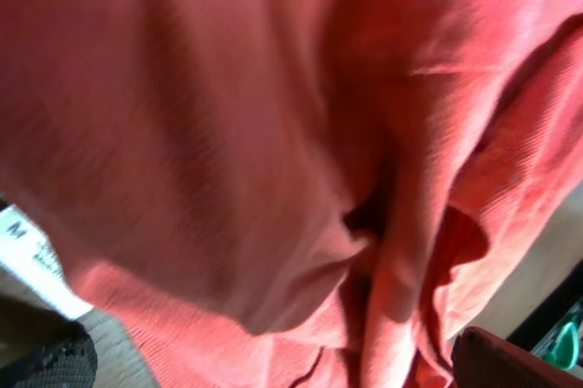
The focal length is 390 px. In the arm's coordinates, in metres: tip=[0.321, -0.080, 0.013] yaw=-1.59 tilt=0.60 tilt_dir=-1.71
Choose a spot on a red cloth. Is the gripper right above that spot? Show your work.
Red cloth: at (290, 166)
Spot straight below the gripper: (270, 349)
Gap right in the picture ≈ 0.002 m
Gap up in the picture ≈ 0.050 m
Picture right, in the arm's axes = (cos(yaw), sin(yaw)) = (cos(-1.59), sin(-1.59)) = (-0.019, -1.000)
Picture up, in the arm's axes = (-sin(yaw), cos(yaw)) = (1.000, -0.019)
Move = gap right * picture right + gap up * picture up = 0.002 * (-0.019, -1.000) + 0.050 * (1.000, -0.019) = (0.050, -0.003) m
New position = tip + move = (0.321, -0.080) + (0.050, -0.003) = (0.371, -0.083) m
Distance to move = sqrt(0.050^2 + (-0.003)^2) = 0.050 m
Lined up (within 0.02 m)? 0.050 >= 0.02, so no
